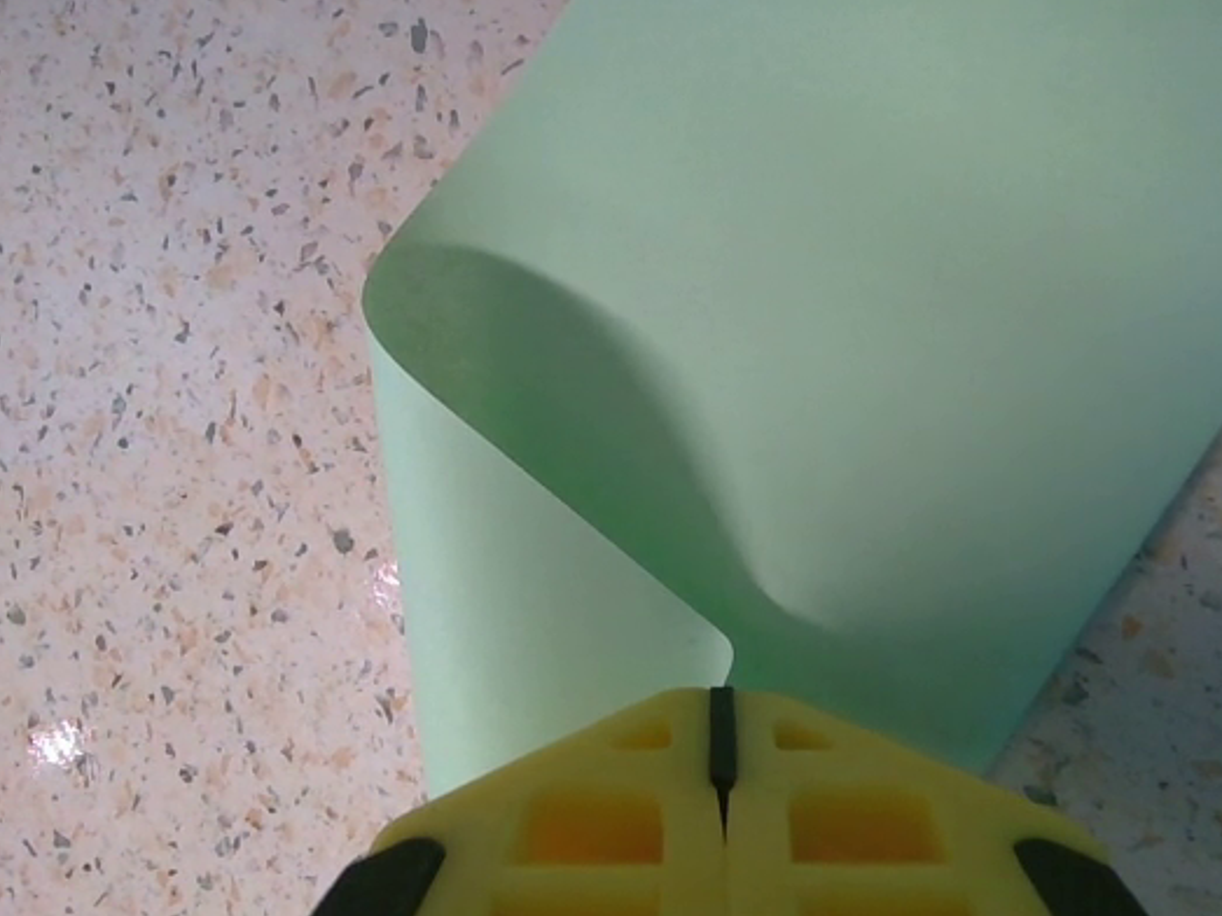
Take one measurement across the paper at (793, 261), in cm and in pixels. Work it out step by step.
Actual size ~ 9.8 cm
Edges: (526, 76), (1160, 516)
Size in pixels = sqrt((1160 - 526)**2 + (516 - 76)**2) = 772 px
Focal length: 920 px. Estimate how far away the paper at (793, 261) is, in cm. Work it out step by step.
Depth = focal length * actual size / size in pixels = 920 * 9.8 / 772 = 11.7 cm
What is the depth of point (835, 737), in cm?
7.8
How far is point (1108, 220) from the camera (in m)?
0.10
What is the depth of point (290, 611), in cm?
13.5
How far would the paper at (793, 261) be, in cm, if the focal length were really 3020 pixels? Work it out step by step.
Depth = focal length * actual size / size in pixels = 3020 * 9.8 / 772 = 38.3 cm
